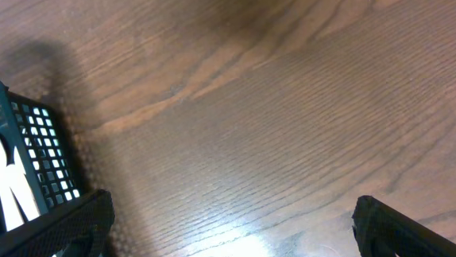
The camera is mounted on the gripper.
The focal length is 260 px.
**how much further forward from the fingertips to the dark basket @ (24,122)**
15.1cm

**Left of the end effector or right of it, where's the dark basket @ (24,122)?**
left

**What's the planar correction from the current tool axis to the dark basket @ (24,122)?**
left: 20.2cm, then down: 3.5cm

